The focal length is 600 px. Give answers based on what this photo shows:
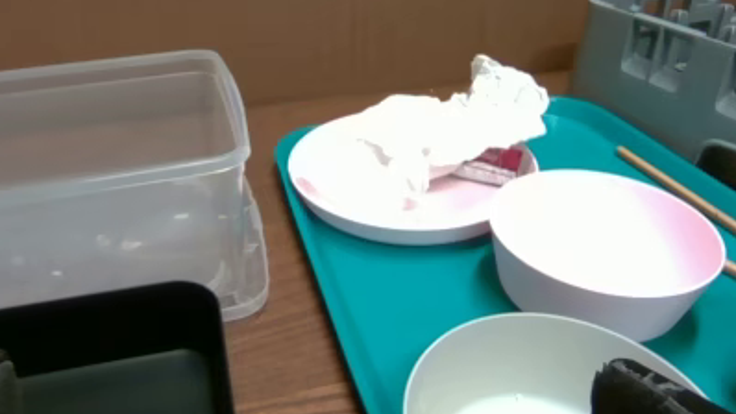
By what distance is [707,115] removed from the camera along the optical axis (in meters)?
0.481

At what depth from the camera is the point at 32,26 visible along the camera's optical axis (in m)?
0.518

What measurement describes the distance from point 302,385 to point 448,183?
8.56 inches

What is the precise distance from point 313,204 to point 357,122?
112 millimetres

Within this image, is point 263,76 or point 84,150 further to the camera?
point 263,76

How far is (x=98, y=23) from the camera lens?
532 mm

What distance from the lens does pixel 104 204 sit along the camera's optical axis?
0.939ft

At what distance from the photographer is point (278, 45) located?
1.938 feet

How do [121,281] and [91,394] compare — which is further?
[121,281]

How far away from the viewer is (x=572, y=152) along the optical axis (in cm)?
52.1

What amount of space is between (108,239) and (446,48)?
0.449 meters

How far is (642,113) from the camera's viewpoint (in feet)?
1.762

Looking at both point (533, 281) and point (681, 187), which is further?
point (681, 187)

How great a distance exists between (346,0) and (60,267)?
15.45 inches

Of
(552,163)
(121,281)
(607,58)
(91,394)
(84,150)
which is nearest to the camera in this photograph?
(91,394)

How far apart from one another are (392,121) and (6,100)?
288 millimetres

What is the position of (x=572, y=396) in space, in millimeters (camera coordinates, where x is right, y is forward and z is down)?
(91, 287, 85)

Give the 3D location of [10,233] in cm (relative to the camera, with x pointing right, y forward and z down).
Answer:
(-18.2, 28.9, 1.4)

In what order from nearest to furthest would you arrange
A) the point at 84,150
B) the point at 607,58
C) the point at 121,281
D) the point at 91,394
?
the point at 91,394 → the point at 121,281 → the point at 84,150 → the point at 607,58

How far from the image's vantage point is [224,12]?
21.96 inches

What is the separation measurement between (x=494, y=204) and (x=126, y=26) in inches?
15.34

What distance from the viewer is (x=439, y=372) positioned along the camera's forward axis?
0.269 m

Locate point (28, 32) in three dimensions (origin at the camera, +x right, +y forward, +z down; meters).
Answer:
(-0.316, 0.520, -0.162)
